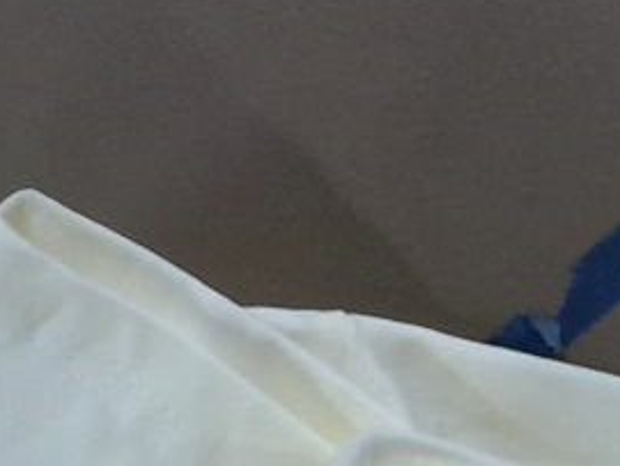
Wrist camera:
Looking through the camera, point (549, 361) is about 18.5 centimetres away.
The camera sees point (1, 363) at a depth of 19.6 centimetres.
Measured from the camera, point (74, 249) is 19.1 centimetres away.
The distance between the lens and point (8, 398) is 19.6 centimetres.
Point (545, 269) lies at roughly 19.5 centimetres from the camera.
